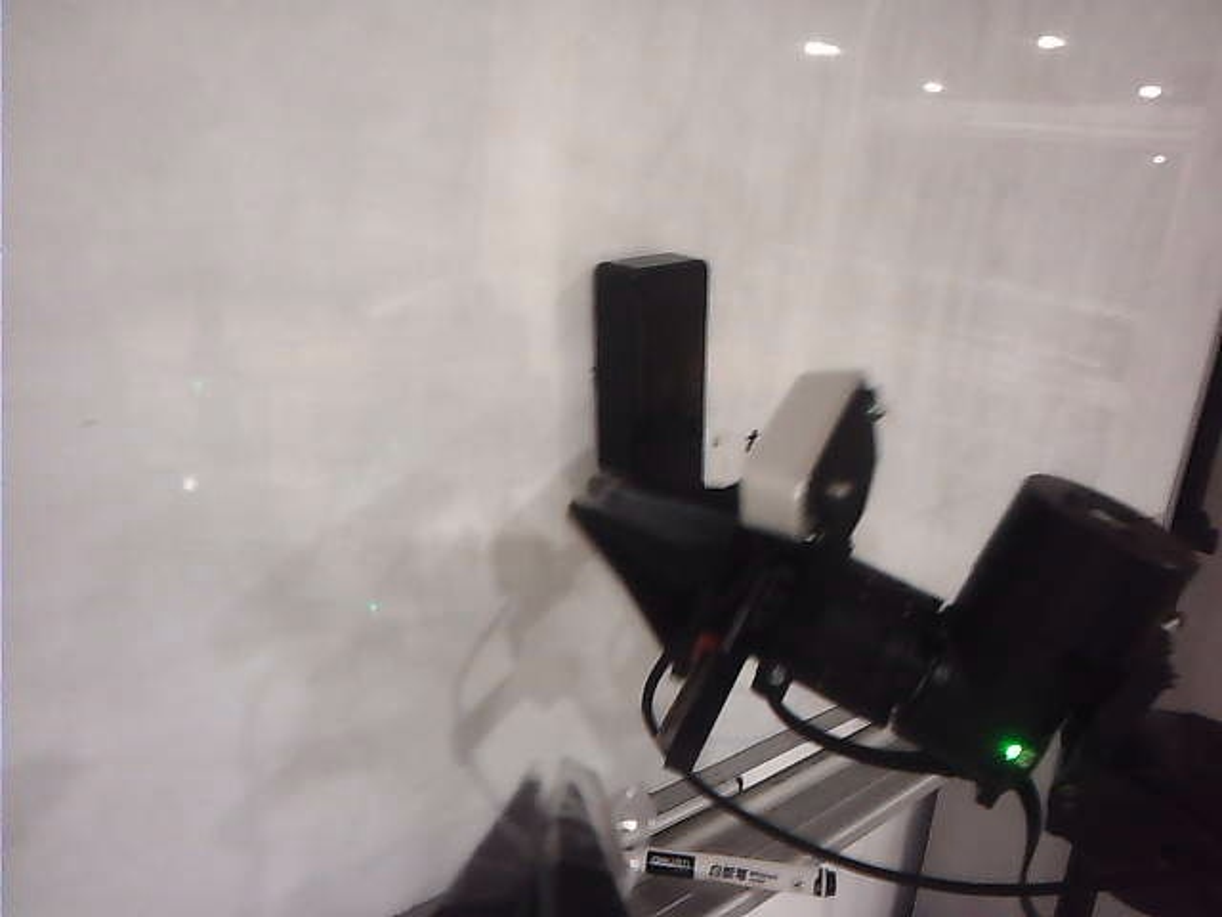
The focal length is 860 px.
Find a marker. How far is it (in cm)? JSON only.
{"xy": [680, 864], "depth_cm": 52.3}
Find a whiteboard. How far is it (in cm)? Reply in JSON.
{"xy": [312, 612], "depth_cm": 36.1}
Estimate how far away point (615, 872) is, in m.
0.515
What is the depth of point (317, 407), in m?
0.336
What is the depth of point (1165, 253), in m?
0.809
